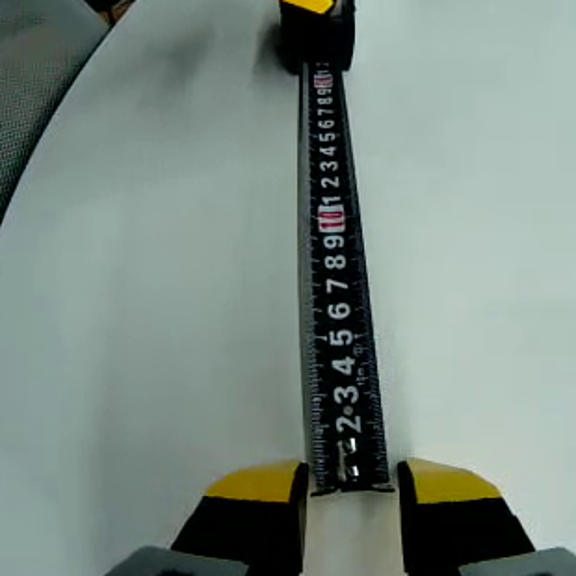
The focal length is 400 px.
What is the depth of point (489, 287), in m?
0.157
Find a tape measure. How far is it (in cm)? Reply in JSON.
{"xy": [350, 458], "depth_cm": 11.4}
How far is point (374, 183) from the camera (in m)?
0.183
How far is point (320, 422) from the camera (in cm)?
12.0
